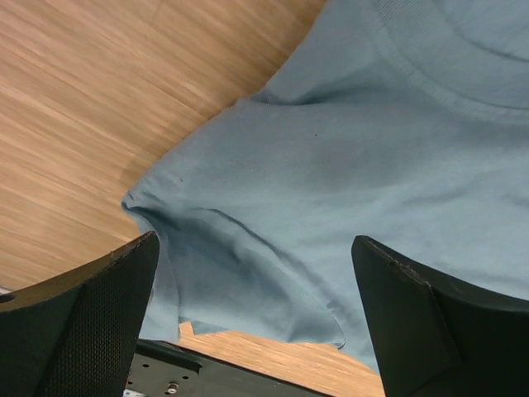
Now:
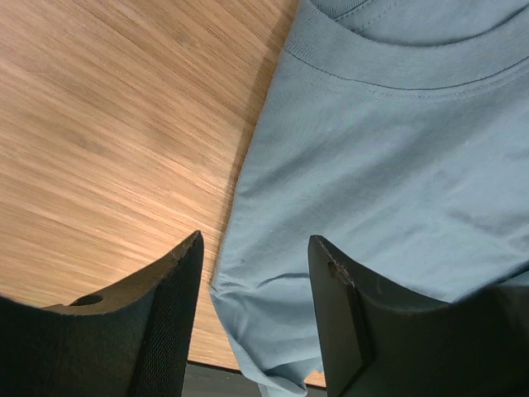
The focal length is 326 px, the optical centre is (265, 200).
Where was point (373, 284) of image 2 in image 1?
on the gripper
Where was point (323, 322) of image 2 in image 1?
on the gripper
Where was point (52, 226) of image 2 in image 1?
hidden
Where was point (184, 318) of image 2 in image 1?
on the gripper
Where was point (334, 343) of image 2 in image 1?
on the gripper
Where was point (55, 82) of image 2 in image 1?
[134, 141]
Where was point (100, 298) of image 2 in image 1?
on the gripper
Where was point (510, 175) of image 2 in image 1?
out of view
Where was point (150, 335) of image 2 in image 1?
on the gripper
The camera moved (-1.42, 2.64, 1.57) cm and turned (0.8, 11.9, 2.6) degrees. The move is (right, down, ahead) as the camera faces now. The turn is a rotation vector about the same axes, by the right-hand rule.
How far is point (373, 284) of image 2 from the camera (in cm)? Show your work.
Same point in image 1: it moves with the camera, so can't triangulate
Depth by eye ≈ 8.7 cm
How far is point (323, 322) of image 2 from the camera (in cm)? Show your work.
Same point in image 1: it moves with the camera, so can't triangulate
Depth by eye ≈ 11.5 cm
